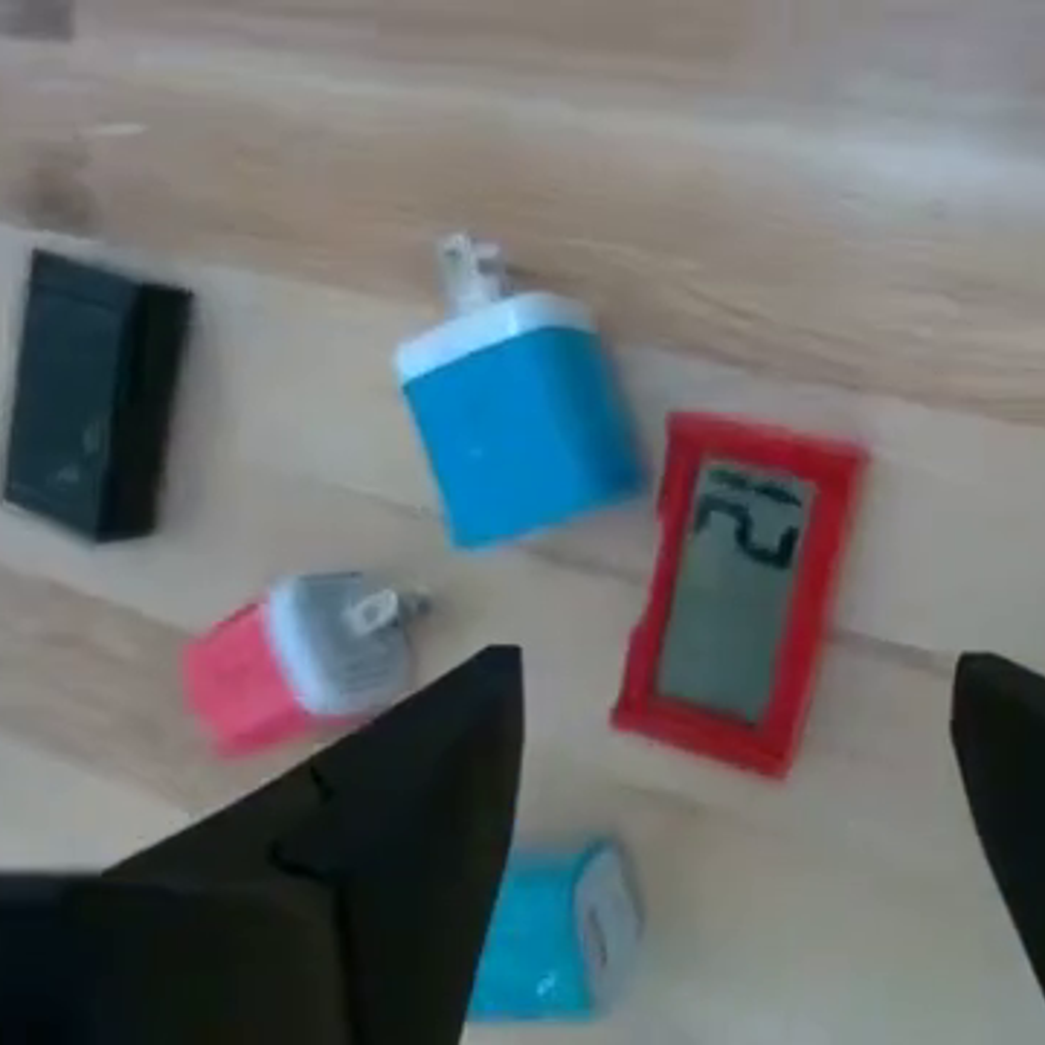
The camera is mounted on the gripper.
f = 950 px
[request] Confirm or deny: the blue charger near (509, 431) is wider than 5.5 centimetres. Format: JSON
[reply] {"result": false}
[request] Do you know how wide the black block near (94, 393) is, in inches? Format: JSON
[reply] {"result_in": 1.5}
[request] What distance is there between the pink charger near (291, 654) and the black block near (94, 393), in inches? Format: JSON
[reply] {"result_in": 3.3}
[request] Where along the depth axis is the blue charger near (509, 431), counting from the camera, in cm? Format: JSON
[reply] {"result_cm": 16.2}
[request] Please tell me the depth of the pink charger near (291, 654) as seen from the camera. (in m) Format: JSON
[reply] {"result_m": 0.185}
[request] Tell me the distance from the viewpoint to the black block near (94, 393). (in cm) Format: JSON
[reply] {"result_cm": 21.4}
